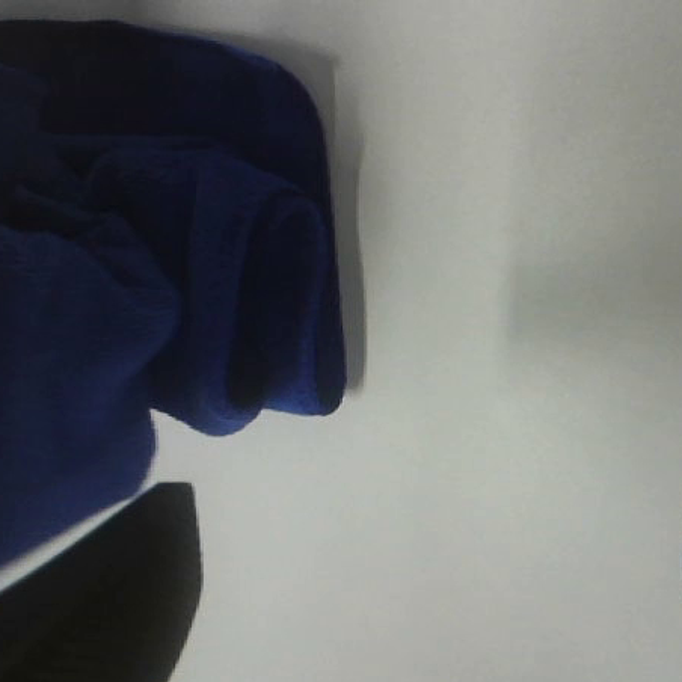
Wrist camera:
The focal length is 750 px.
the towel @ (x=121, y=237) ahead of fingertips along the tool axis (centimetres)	7.5
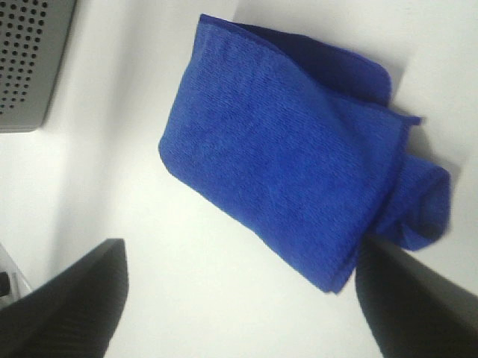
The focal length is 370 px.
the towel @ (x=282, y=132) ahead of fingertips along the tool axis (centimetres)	10.2
